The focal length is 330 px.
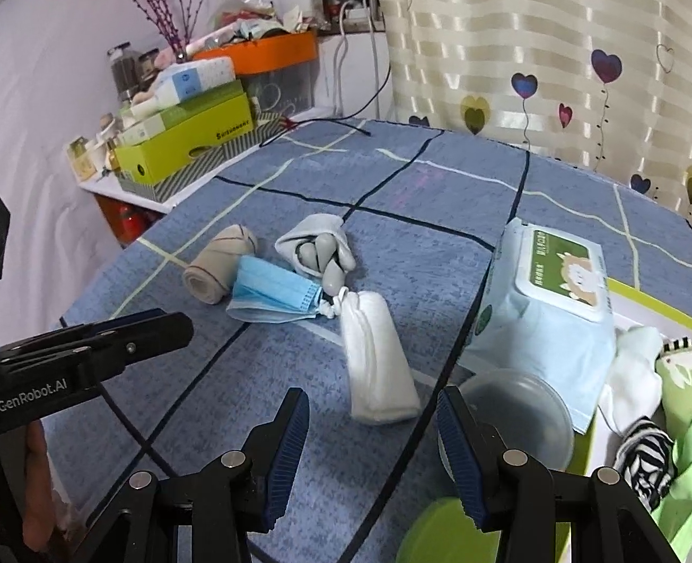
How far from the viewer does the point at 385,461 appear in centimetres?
17.8

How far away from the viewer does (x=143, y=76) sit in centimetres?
75.9

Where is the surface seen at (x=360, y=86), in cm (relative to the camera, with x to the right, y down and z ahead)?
(2.6, -47.0, 68.6)

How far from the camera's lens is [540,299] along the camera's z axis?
0.16m

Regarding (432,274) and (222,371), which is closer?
(222,371)

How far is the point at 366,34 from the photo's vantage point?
58.6 cm

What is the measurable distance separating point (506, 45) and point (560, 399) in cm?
55.7

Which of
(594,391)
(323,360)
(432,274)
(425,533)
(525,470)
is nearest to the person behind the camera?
(525,470)

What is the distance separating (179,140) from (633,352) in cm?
69.5

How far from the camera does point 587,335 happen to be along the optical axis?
0.15m

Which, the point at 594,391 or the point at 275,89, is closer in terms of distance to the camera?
the point at 594,391

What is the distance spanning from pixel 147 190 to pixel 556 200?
0.65 metres

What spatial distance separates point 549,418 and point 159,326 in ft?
0.66

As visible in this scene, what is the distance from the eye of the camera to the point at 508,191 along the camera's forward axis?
0.38 metres

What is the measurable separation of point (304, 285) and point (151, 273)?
0.22 meters

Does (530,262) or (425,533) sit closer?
(425,533)

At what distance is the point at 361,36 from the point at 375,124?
10.32 inches

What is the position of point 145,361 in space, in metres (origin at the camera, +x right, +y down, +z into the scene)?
(-0.184, 0.068, 0.250)

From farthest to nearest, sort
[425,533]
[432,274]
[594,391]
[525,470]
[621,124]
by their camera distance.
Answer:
1. [621,124]
2. [432,274]
3. [594,391]
4. [425,533]
5. [525,470]

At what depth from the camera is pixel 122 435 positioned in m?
0.20

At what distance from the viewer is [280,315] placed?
256 mm

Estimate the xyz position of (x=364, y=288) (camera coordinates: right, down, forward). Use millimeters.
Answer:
(16, 6, 283)

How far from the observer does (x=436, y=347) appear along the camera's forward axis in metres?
0.23
